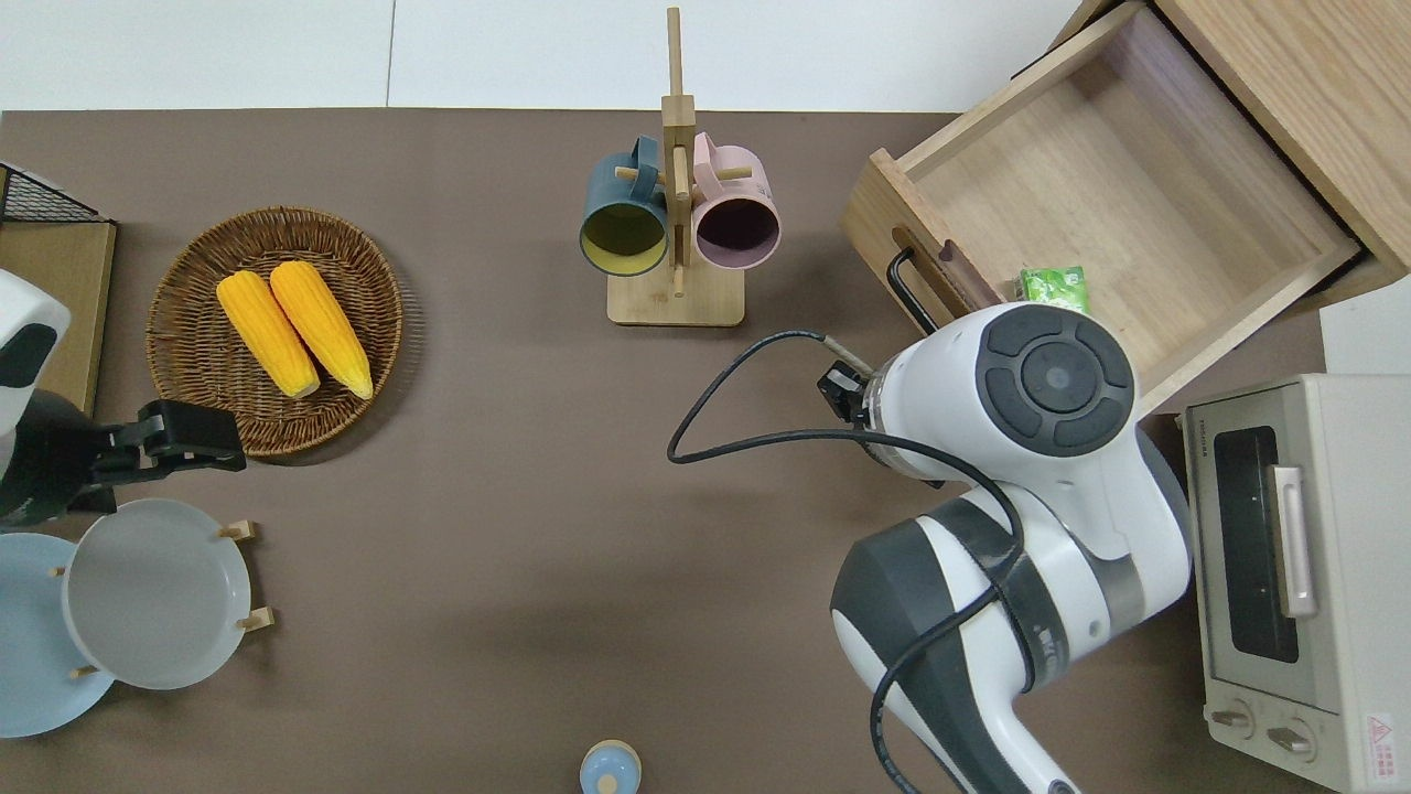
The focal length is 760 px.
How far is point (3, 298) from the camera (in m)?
0.342
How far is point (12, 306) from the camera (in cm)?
34.2
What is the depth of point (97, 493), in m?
0.507
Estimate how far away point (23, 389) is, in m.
0.351
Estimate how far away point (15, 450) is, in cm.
36.5
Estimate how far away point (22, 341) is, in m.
0.342
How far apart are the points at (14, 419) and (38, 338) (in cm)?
3.9
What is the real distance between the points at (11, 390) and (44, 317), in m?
0.036
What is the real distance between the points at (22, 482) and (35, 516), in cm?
3.4
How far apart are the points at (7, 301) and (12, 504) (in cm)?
10.2
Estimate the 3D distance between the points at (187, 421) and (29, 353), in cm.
9.9
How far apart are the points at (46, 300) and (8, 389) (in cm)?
4.3
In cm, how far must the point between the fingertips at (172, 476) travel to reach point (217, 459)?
7.0
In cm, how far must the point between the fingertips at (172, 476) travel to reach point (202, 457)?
7.2
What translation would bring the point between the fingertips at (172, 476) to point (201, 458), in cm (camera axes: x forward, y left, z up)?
-4.9, -5.2, 1.7
